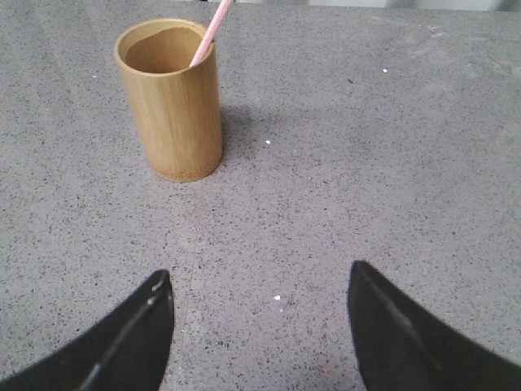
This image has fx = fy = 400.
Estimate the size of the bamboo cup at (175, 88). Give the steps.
Physical span ≈ 14.7 cm
Edge pixels: (155, 19), (202, 176)
Apparent span = sqrt((202 - 155)^2 + (176 - 19)^2) = 164 px
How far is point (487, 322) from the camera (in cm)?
32.2
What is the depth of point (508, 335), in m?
0.315
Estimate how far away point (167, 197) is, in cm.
39.0
